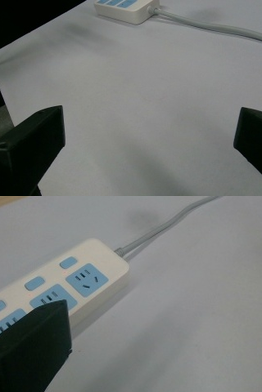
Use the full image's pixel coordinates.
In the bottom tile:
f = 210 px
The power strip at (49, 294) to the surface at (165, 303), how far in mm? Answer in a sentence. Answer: A straight line from the power strip at (49, 294) to the surface at (165, 303) would be 131 millimeters long.
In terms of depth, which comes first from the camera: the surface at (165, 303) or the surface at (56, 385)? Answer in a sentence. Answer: Looking at the surface at (165, 303) and the surface at (56, 385), the camera sits closer to the surface at (56, 385).
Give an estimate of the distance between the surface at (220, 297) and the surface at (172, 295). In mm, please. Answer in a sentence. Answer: The 3D distance between the surface at (220, 297) and the surface at (172, 295) comes to 65 millimeters.
